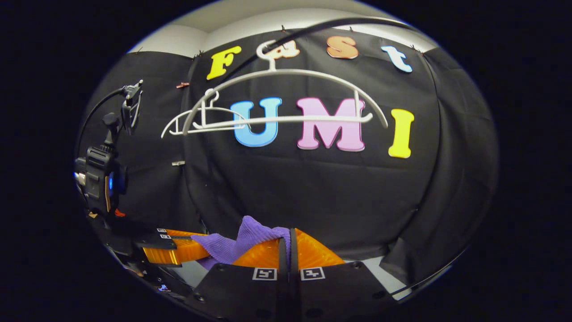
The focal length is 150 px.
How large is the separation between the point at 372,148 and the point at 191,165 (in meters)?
1.204

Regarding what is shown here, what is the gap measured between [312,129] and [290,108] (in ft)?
0.563

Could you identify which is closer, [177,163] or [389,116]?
[389,116]

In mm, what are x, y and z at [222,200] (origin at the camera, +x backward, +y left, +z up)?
(-1011, 510, -321)

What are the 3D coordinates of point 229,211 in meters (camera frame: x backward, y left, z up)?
(-1.037, 0.472, -0.435)

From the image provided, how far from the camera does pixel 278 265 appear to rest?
0.243 ft

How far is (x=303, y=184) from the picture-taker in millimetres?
756

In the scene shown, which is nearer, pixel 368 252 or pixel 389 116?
pixel 389 116

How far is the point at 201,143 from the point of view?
875 millimetres

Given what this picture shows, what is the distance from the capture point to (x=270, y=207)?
0.850 metres

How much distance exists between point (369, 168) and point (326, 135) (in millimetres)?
298

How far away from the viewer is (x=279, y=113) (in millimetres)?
710

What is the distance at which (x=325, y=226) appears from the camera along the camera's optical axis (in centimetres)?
80.2

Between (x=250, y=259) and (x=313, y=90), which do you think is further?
(x=313, y=90)

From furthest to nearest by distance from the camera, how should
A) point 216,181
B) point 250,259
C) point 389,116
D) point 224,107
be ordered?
point 216,181 > point 224,107 > point 389,116 > point 250,259

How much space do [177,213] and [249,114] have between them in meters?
1.078

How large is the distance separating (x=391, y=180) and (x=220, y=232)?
1.473 m

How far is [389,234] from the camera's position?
729mm

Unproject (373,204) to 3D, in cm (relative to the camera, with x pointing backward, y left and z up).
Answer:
(-69.6, -50.5, -26.5)

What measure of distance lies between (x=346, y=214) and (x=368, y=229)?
0.803 ft

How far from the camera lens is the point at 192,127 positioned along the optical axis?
84.3 cm

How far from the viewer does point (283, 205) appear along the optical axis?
0.824 meters

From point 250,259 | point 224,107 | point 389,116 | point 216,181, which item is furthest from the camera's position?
point 216,181
